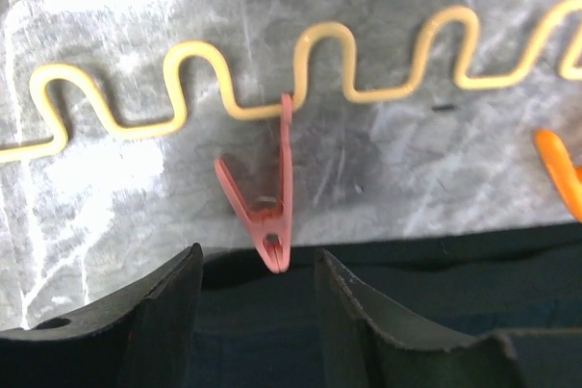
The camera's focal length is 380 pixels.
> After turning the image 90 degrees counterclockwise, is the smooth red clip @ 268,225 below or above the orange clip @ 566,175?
below
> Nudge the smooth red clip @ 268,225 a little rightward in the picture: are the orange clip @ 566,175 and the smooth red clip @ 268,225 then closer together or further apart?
closer together
